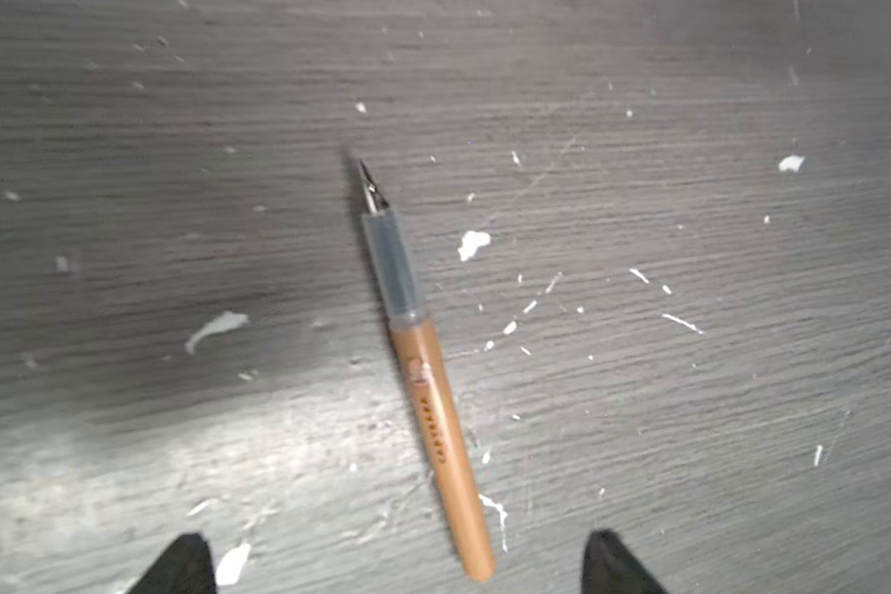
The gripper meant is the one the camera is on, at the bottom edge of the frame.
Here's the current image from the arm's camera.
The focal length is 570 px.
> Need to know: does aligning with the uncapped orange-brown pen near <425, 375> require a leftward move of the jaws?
no
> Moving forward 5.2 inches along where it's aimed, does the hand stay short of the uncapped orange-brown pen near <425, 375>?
no
